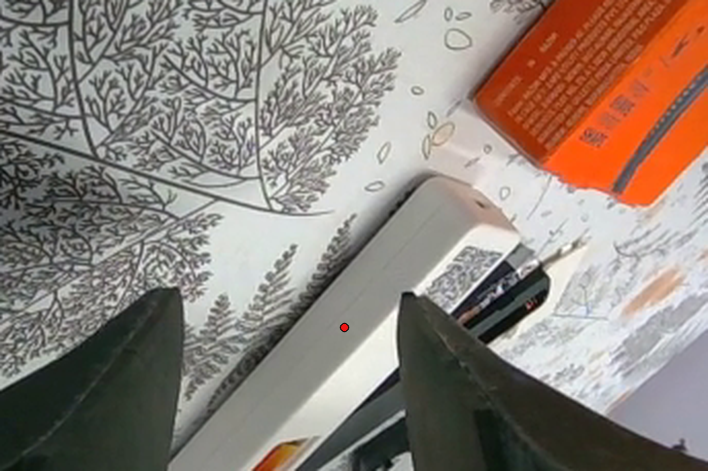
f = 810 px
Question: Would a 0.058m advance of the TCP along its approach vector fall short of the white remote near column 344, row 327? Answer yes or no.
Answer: No.

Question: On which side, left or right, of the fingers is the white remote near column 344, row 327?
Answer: Right.

